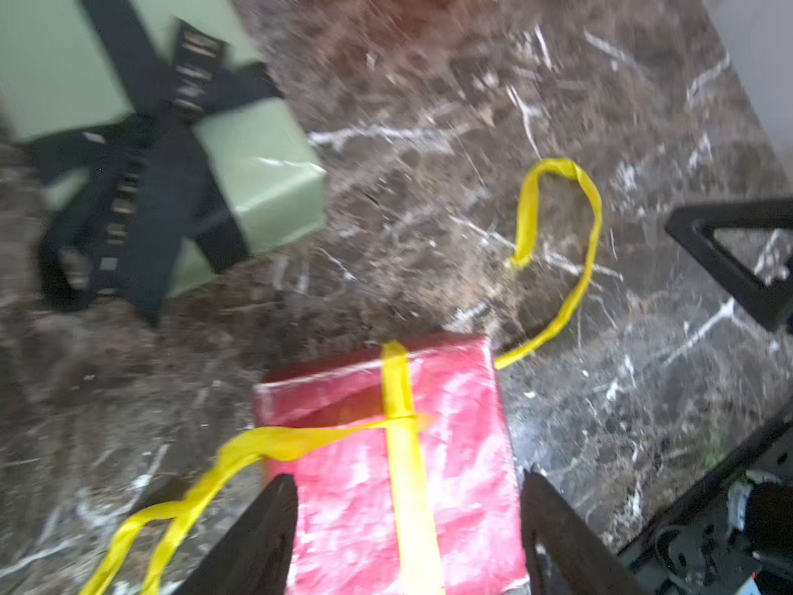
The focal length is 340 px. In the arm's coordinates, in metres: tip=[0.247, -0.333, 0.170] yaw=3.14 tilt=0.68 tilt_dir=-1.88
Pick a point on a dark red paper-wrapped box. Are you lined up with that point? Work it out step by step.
Dark red paper-wrapped box: at (345, 568)
Spot straight below the gripper: (369, 435)
Error right in the picture ~ -0.010 m
Error up in the picture ~ -0.057 m
Picture right, in the arm's axes = (cos(yaw), sin(yaw)) = (cos(3.14), sin(3.14)) = (-1.000, 0.002)
Picture up, in the arm's axes = (-sin(yaw), cos(yaw)) = (-0.002, -1.000)
Move = error right * picture right + error up * picture up = -0.010 * (-1.000, 0.002) + (-0.057) * (-0.002, -1.000) = (0.010, 0.057) m
New position = tip + move = (0.247, -0.333) + (0.010, 0.057) = (0.257, -0.276) m
Length of the move = sqrt(0.010**2 + 0.057**2) = 0.058 m
Lined up (within 0.02 m)? 0.058 >= 0.02, so no
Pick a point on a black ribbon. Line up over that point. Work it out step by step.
Black ribbon: at (150, 200)
Spot straight below the gripper: (369, 435)
Error right in the picture ~ -0.105 m
Error up in the picture ~ 0.106 m
Picture right, in the arm's axes = (cos(yaw), sin(yaw)) = (cos(3.14), sin(3.14)) = (-1.000, 0.002)
Picture up, in the arm's axes = (-sin(yaw), cos(yaw)) = (-0.002, -1.000)
Move = error right * picture right + error up * picture up = -0.105 * (-1.000, 0.002) + 0.106 * (-0.002, -1.000) = (0.105, -0.106) m
New position = tip + move = (0.247, -0.333) + (0.105, -0.106) = (0.352, -0.439) m
Length of the move = sqrt(0.105**2 + (-0.106)**2) = 0.149 m
Lined up to begin with (within 0.02 m)? 0.149 >= 0.02, so no
